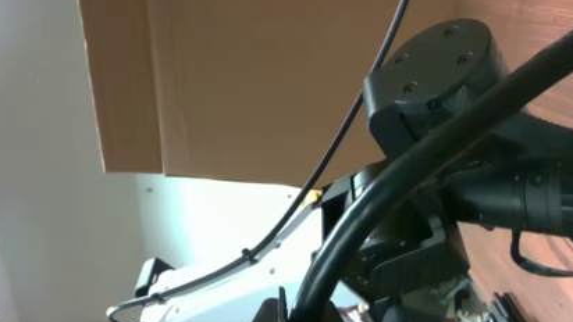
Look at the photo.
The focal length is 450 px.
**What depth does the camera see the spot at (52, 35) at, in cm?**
244.9 centimeters

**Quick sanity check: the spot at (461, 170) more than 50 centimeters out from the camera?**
no

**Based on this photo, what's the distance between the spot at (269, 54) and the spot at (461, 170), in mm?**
707 millimeters

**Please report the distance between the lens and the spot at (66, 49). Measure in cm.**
247.6 centimeters

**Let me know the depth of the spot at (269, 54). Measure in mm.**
903 millimeters

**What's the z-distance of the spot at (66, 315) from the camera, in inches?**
122.9 inches

